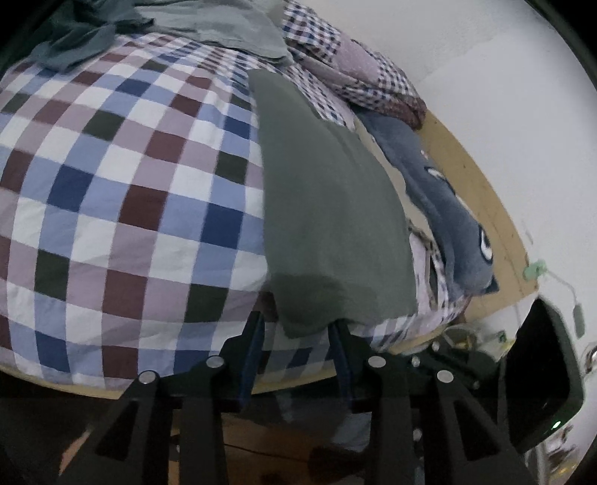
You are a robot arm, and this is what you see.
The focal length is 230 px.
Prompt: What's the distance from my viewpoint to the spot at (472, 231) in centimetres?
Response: 58.9 cm

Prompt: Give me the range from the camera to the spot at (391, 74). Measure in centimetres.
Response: 82.7 cm

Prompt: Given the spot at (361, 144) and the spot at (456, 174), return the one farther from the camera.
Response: The spot at (456, 174)

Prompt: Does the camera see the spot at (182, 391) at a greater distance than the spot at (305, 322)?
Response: No

